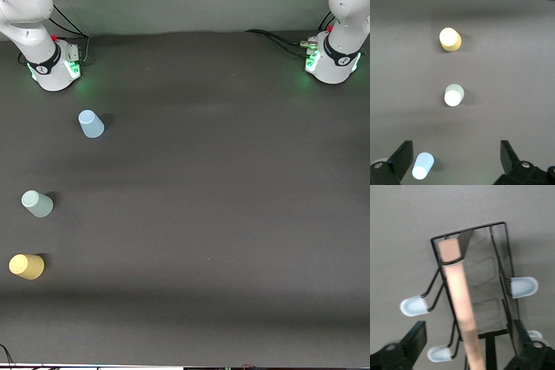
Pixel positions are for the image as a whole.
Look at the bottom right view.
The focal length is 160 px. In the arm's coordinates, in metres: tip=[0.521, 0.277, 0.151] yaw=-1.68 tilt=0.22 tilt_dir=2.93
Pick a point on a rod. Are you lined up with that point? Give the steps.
Rod: pixel (458, 294)
Where the gripper would land: (470, 332)
Error right in the image ≈ -0.004 m
Error up in the image ≈ 0.054 m
Image right, in the arm's axes = (cos(yaw), sin(yaw)) = (cos(-1.68), sin(-1.68)) = (-0.109, -0.994)
Image up, in the arm's axes = (-sin(yaw), cos(yaw)) = (0.994, -0.109)
Move = error right × image right + error up × image up = -0.004 × (-0.109, -0.994) + 0.054 × (0.994, -0.109) = (0.054, -0.002) m
Target = tip + move = (0.521, 0.277) + (0.054, -0.002) = (0.575, 0.275) m
Length of the move = √(0.054² + (-0.002)²) = 0.054 m
Lined up (within 0.02 m)? 0.054 ≥ 0.02, so no
